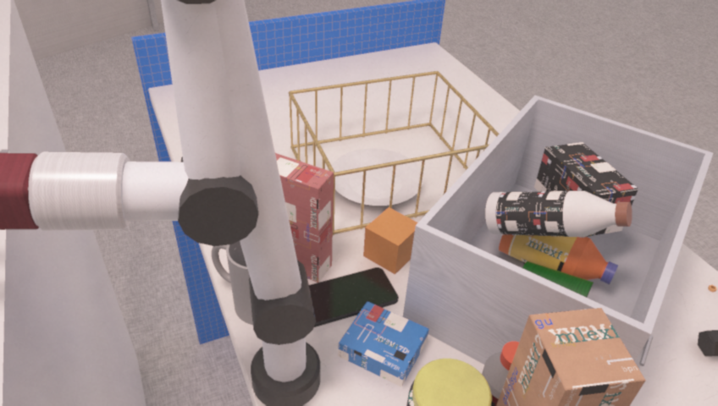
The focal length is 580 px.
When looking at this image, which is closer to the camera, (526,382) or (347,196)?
(526,382)

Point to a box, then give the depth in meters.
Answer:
[383, 343], 0.703 meters

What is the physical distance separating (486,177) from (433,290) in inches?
7.97

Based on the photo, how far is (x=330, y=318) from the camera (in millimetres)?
755

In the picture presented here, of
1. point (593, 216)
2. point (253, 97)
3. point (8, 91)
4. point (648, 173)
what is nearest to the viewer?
point (253, 97)

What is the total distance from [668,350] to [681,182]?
249 millimetres

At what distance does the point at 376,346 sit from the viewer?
0.70 metres

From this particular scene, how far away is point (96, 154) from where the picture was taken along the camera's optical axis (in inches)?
17.60

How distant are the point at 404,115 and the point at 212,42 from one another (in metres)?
0.81

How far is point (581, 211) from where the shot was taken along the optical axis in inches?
27.94

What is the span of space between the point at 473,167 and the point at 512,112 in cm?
49.8

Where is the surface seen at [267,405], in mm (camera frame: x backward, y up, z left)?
(-658, -231, 105)

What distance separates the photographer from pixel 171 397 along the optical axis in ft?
5.35

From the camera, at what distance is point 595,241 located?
2.948 feet

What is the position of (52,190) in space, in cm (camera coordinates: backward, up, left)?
(-42.2, 0.9, 22.5)

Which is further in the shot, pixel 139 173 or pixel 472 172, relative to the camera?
pixel 472 172

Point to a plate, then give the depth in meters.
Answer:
[377, 177], 1.000 meters

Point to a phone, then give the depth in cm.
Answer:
(350, 294), 78.7 cm

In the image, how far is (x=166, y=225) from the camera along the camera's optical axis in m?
2.17

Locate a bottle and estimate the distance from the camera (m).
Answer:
(553, 213), 0.728 m

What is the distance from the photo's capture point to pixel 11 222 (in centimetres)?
43.7
